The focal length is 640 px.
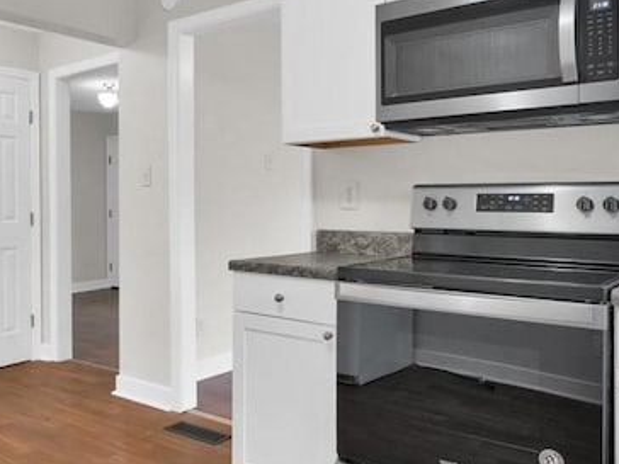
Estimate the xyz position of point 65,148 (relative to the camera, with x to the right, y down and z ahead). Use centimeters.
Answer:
(-180, -62, 454)

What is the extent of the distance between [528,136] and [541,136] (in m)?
0.05

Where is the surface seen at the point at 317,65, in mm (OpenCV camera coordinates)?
(23, -644, 2499)

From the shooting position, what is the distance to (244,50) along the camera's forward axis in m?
4.43

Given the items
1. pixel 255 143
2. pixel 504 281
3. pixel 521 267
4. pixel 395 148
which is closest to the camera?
pixel 504 281

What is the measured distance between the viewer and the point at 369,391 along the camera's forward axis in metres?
2.13

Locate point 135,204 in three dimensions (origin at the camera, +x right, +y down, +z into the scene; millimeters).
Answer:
(-1035, -161, 3704)

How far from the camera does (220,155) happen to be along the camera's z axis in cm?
427

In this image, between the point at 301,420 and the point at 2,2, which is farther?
the point at 2,2

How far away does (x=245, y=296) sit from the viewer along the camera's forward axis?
7.96ft

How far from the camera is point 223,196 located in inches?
171

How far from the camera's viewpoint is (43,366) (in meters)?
4.43

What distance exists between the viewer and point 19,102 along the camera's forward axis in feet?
14.5

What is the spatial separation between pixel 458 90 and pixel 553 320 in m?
0.82

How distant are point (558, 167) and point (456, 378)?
855mm

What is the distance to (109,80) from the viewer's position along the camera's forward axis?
20.3 ft

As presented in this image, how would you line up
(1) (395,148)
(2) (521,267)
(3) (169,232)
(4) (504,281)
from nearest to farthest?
(4) (504,281) → (2) (521,267) → (1) (395,148) → (3) (169,232)

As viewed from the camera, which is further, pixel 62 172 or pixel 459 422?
pixel 62 172

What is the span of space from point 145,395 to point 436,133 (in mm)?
2242

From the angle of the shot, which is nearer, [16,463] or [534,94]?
[534,94]

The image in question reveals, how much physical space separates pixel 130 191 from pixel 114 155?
5.28m

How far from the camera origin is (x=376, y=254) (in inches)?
108

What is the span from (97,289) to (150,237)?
16.9ft
